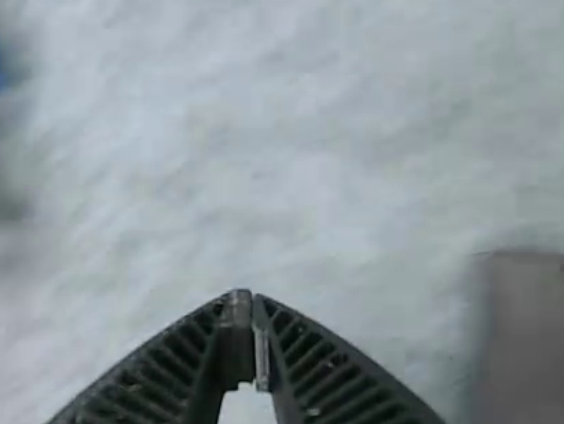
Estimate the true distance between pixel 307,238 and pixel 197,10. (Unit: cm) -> 8.8 centimeters
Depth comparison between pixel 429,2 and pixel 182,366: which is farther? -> pixel 429,2
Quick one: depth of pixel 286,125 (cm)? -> 21.8 centimeters
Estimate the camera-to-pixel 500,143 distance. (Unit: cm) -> 22.5 centimeters
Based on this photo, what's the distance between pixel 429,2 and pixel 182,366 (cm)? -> 16.3 centimeters
